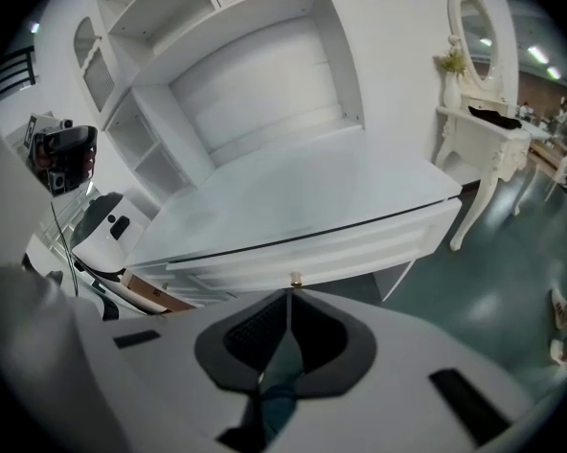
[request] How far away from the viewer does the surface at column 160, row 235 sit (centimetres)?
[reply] 41.6 cm
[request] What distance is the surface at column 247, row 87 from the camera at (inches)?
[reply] 18.1 in
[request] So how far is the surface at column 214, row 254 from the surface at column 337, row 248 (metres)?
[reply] 0.222 m
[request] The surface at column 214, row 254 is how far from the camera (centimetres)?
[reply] 26.3 cm
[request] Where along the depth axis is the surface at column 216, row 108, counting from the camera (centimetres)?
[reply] 51.9 cm
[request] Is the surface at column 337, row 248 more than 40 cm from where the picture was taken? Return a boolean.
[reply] False
